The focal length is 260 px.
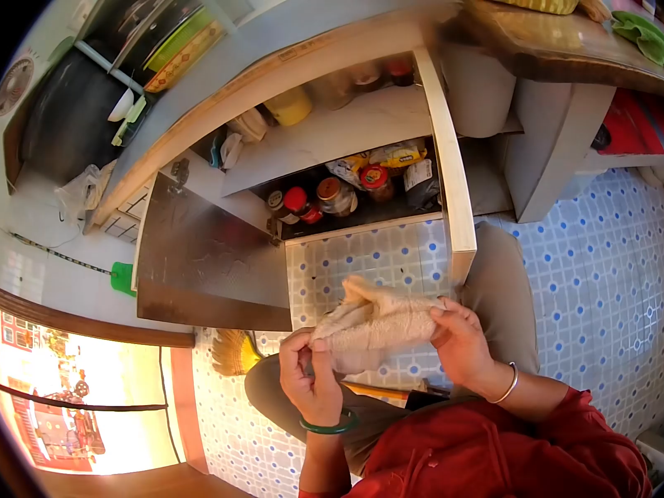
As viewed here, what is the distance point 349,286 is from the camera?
1.210 ft

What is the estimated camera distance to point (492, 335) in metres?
0.291

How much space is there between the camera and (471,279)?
12.14 inches

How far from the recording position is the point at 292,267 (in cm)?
103.7

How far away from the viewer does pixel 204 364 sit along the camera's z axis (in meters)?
1.098

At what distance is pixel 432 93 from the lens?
0.720ft

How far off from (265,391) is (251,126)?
0.684m

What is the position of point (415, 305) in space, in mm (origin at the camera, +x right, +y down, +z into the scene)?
(97, 68, 284)

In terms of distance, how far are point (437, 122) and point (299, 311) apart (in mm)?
871

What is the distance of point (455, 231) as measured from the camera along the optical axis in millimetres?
176

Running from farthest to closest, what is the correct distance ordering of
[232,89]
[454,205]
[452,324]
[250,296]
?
[250,296]
[232,89]
[452,324]
[454,205]

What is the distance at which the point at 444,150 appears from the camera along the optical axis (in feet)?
0.647

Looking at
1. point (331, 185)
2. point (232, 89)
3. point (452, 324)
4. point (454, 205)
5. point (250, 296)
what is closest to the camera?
point (454, 205)

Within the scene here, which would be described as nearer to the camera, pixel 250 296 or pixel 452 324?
pixel 452 324

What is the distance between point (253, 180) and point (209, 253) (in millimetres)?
230

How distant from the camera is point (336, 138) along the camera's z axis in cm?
59.3

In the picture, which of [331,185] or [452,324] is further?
[331,185]

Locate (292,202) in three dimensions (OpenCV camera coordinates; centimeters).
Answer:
(-13.6, -15.5, 84.4)

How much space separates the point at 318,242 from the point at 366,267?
23.1cm

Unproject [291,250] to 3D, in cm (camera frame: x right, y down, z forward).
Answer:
(-17.3, 0.6, 107.0)

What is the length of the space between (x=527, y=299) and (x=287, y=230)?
87.1cm

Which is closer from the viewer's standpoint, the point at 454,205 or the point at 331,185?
the point at 454,205

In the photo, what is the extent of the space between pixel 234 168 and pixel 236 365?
31.99 inches
